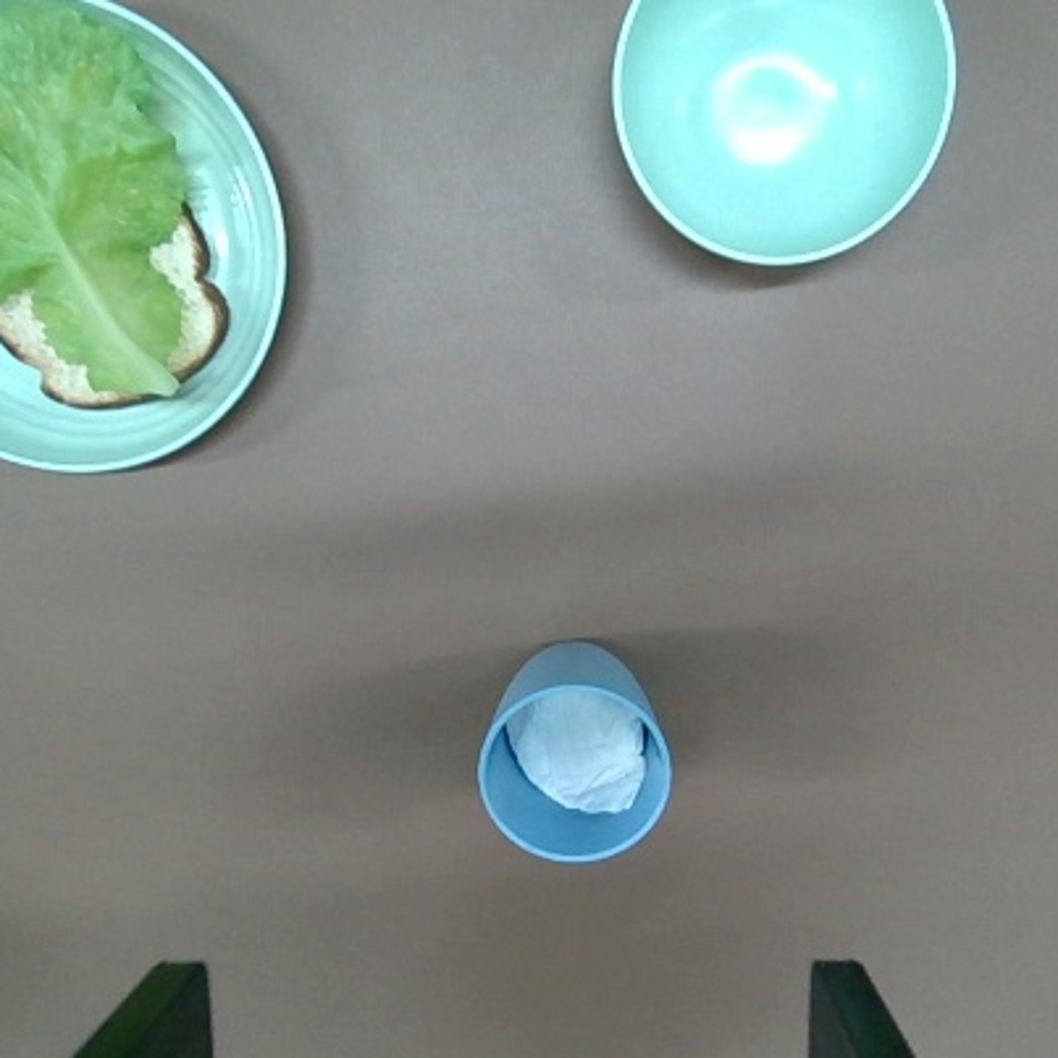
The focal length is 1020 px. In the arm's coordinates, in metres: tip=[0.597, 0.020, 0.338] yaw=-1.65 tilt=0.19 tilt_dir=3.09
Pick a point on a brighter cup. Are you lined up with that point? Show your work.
Brighter cup: at (550, 830)
Where the gripper would land: (552, 533)
Error right in the picture ≈ -0.002 m
Error up in the picture ≈ -0.115 m
Picture right, in the arm's axes = (cos(yaw), sin(yaw)) = (cos(-1.65), sin(-1.65)) = (-0.079, -0.997)
Picture up, in the arm's axes = (-sin(yaw), cos(yaw)) = (0.997, -0.079)
Move = error right × picture right + error up × picture up = -0.002 × (-0.079, -0.997) + (-0.115) × (0.997, -0.079) = (-0.114, 0.011) m
New position = tip + move = (0.597, 0.020) + (-0.114, 0.011) = (0.483, 0.031) m
Length of the move = √((-0.114)² + 0.011²) = 0.115 m
Lined up (within 0.02 m)? 0.115 ≥ 0.02, so no
